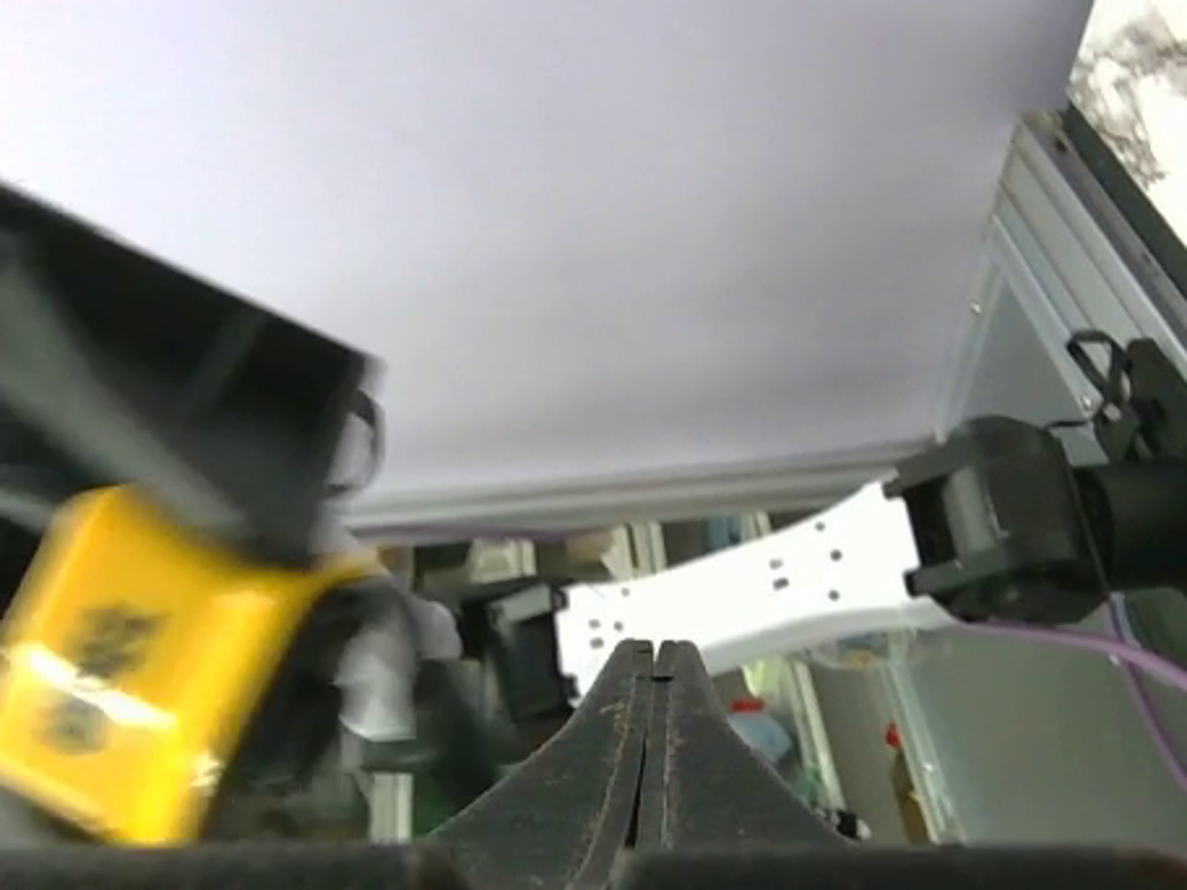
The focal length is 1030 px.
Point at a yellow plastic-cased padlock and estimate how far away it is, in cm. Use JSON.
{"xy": [144, 641], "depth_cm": 13.3}
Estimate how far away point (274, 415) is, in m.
0.187
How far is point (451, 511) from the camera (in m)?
0.809
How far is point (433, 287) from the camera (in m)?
0.675
